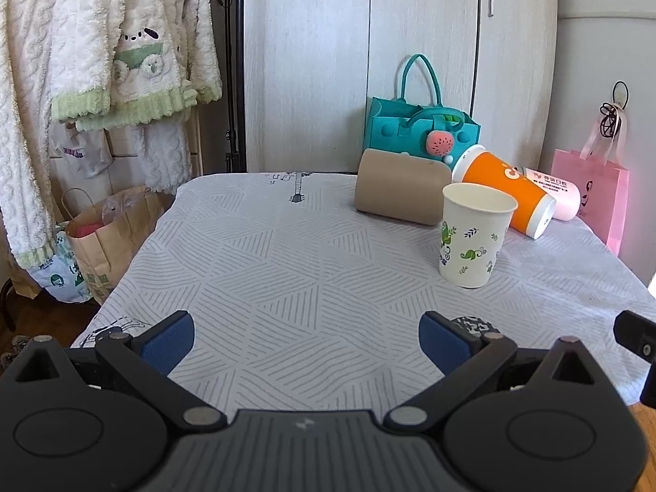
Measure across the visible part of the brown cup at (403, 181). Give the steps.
Physical span ≈ 7.5 cm
Edge pixels: (395, 218), (409, 154)
Span in pixels = √((409 − 395)² + (218 − 154)²) = 66 px
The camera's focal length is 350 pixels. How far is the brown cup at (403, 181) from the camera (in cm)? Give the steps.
Distance from the camera = focal length × physical span ÷ span in pixels = 350 × 7.5 ÷ 66 = 39.8 cm
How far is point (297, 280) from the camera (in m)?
0.302
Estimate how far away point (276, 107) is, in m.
0.952
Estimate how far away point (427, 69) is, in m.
0.898
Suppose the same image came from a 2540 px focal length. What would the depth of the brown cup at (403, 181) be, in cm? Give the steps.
Distance from the camera = focal length × physical span ÷ span in pixels = 2540 × 7.5 ÷ 66 = 288.6 cm
